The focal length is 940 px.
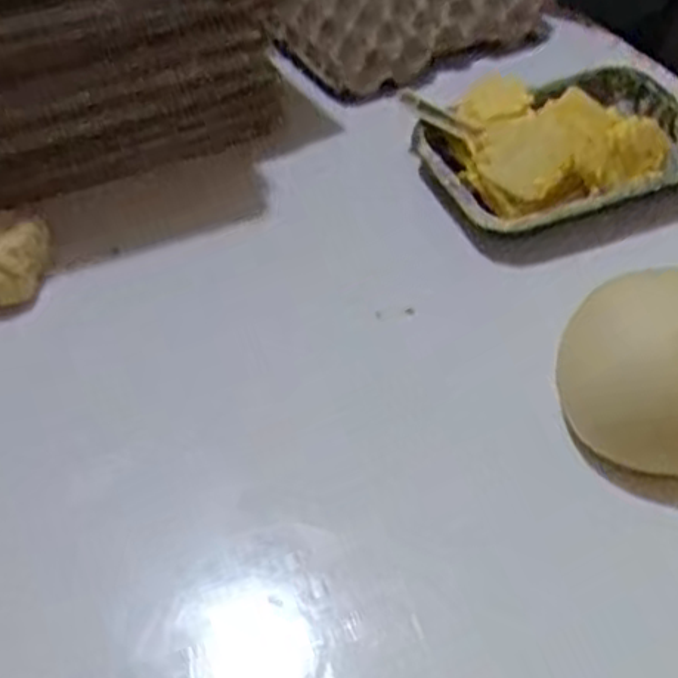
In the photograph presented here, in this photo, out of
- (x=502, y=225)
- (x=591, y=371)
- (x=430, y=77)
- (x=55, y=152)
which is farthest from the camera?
(x=430, y=77)

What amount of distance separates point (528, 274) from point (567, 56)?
0.45 m

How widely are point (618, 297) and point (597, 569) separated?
196mm

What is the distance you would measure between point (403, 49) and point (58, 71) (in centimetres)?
39.5

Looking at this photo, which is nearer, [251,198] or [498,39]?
[251,198]

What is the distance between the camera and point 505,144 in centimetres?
87.4

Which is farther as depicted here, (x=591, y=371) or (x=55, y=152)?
(x=55, y=152)

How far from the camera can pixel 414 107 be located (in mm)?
950

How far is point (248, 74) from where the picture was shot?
3.217ft

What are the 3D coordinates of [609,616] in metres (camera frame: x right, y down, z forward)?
(0.195, 0.200, 0.669)

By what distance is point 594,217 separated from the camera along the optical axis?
0.84m

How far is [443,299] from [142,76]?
379 mm

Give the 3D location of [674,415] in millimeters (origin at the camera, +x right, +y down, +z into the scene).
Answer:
(233, 53, 645)

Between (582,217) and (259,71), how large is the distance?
374mm

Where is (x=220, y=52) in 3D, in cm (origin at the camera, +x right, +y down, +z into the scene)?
(-11.7, -28.5, 94.3)

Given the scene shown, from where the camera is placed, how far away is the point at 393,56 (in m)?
1.07

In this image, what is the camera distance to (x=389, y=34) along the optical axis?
1097 millimetres

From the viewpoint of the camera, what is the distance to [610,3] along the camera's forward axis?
135.7cm

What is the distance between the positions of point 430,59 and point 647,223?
1.182 feet

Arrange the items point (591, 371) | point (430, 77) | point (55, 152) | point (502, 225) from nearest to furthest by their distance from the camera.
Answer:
point (591, 371) → point (502, 225) → point (55, 152) → point (430, 77)

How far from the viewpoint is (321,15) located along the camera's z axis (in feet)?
3.79

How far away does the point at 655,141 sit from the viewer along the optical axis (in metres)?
0.86

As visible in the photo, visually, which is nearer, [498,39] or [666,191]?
[666,191]
